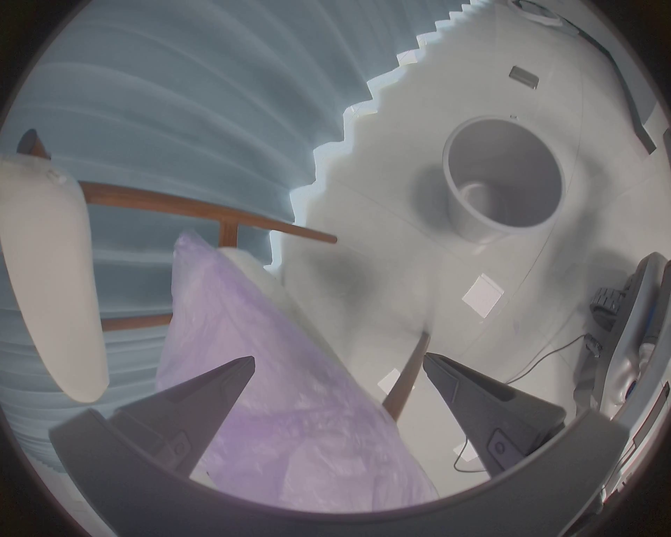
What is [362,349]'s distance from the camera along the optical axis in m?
0.560

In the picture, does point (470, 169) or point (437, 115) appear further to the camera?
point (437, 115)

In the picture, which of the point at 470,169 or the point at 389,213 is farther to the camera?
the point at 389,213

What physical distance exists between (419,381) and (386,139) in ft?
2.700

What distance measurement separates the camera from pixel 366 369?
547 millimetres

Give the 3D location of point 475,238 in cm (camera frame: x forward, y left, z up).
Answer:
(35.9, -33.1, 7.1)

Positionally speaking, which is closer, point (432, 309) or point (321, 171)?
point (432, 309)

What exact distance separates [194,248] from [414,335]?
0.544 metres

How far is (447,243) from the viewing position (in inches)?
17.98

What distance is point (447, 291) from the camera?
17.65 inches

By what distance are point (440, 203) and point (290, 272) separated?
599 millimetres

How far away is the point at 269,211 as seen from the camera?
58.0cm

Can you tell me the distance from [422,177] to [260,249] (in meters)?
0.648

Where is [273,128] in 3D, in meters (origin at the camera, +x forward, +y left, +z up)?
(0.446, 0.188, 0.428)

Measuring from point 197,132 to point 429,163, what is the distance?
0.648 m

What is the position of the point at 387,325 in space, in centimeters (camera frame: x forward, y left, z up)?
(52.7, -15.8, -17.1)

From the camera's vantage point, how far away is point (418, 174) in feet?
1.660

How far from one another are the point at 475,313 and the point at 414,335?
181mm

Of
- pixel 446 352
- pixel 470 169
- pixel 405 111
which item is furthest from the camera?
pixel 405 111

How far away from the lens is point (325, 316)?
25.27 inches

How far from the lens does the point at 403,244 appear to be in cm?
52.3

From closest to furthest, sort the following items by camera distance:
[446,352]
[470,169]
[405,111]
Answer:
1. [470,169]
2. [446,352]
3. [405,111]

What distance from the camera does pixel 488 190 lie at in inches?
14.24
